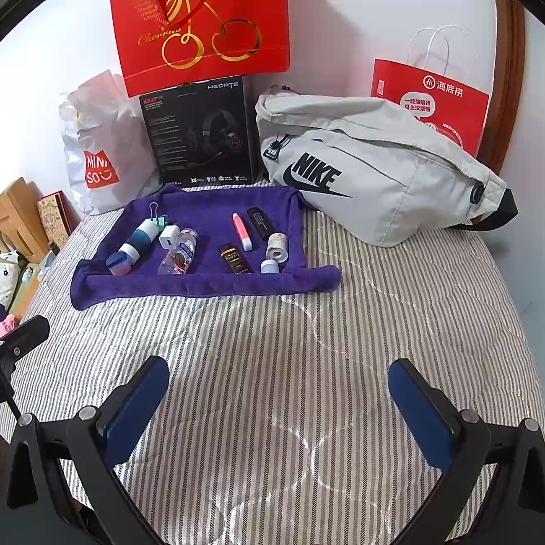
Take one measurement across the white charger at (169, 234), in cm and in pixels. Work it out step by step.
Physical size ~ 4.1 cm
Endpoints: (162, 247), (176, 225)
Size in the image = sqrt((176 - 162)**2 + (247 - 225)**2) = 26 px
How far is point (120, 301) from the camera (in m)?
0.334
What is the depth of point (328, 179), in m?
0.363
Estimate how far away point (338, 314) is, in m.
0.308
